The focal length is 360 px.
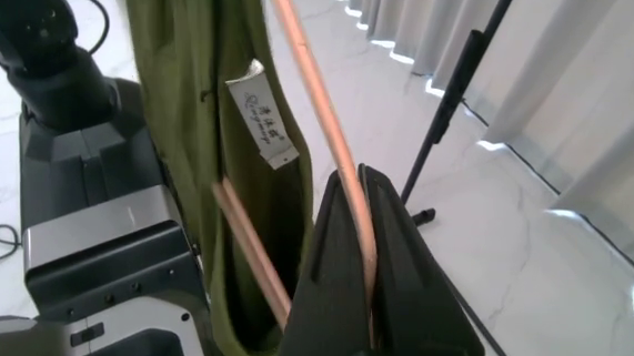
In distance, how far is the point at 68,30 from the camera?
379 mm

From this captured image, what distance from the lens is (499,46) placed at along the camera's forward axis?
1496 mm

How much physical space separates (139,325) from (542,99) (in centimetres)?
155.1

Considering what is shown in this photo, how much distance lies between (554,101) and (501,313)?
0.832 m

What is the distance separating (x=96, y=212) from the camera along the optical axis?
1.232 ft

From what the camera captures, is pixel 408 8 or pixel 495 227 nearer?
pixel 495 227

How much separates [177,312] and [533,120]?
5.104ft

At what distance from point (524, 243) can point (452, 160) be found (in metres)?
0.431

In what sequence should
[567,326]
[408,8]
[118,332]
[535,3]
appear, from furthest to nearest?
[408,8] → [535,3] → [567,326] → [118,332]

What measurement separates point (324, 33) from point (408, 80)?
56.8cm

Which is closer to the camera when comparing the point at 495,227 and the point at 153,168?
the point at 153,168

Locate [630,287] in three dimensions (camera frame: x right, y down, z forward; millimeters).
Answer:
(1083, 380, 1192)

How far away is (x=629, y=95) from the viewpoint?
3.654 ft

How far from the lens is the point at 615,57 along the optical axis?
3.666 ft

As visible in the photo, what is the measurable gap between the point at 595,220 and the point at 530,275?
39.4 cm

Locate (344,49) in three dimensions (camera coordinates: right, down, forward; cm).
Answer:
(15.2, -70.1, 197.3)

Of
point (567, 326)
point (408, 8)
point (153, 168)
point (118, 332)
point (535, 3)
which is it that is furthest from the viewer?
point (408, 8)

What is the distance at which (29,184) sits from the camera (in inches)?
15.74

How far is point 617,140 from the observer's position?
3.682 ft

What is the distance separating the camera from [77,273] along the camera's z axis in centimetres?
35.1

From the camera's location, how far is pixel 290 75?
1778 millimetres

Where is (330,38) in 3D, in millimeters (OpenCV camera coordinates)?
(76, -785, 2034)

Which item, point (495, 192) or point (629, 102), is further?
point (495, 192)
